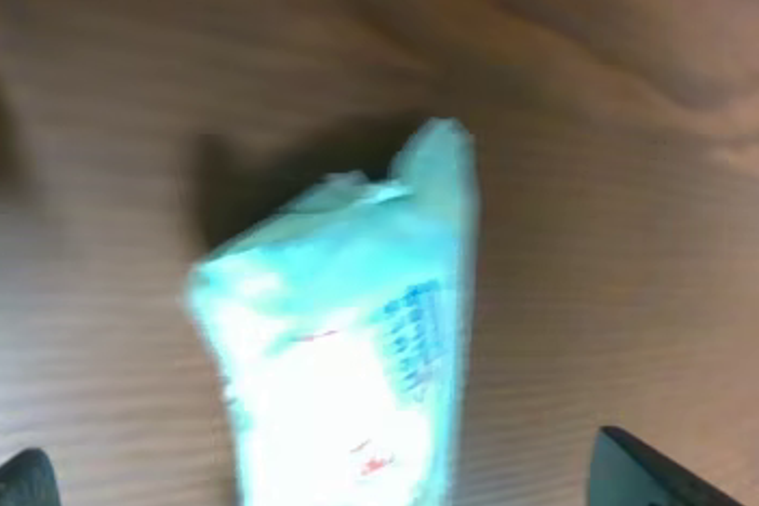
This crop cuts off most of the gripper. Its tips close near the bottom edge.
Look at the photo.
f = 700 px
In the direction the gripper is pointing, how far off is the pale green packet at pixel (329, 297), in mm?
48 mm or so.

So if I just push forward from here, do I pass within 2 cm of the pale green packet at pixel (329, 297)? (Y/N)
Y.

